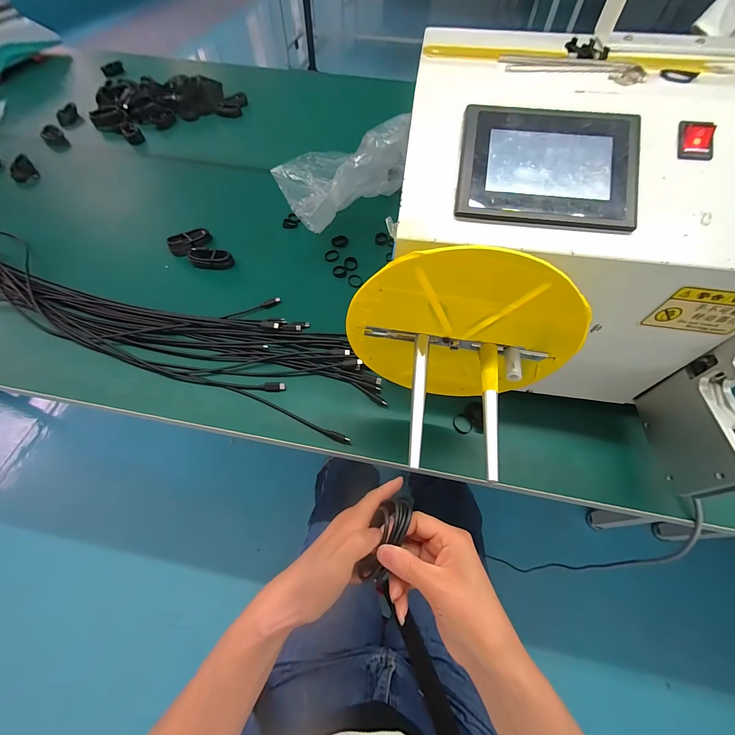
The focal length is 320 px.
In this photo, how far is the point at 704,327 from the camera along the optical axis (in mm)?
290

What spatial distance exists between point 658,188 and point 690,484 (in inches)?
11.45

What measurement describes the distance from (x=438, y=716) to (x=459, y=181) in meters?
0.539

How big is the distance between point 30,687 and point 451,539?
6.566 feet

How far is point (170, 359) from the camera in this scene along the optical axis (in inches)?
17.85

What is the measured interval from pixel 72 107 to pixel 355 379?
1058 millimetres

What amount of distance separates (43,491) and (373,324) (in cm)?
148.1

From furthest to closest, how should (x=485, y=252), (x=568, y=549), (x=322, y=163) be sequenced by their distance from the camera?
(x=568, y=549)
(x=322, y=163)
(x=485, y=252)

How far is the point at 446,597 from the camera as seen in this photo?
232 mm

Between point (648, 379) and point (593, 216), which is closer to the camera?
point (593, 216)

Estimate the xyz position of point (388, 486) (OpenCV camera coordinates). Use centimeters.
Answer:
(2.1, 11.8, 31.5)

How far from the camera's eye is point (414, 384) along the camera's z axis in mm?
266

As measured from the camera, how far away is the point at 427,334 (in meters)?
0.287

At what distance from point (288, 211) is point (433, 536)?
2.051ft

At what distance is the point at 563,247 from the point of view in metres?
0.252

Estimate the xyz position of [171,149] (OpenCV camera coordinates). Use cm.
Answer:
(-48.5, -53.8, 78.5)

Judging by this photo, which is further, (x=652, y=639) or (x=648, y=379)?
(x=652, y=639)

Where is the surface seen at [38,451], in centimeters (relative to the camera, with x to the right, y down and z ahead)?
(-109.5, 28.1, 105.7)

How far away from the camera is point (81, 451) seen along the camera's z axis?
45.63 inches

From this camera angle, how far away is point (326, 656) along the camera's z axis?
0.410 meters

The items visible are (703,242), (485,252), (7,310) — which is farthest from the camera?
(7,310)

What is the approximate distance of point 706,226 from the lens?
0.805 ft

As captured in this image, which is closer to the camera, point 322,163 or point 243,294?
point 243,294
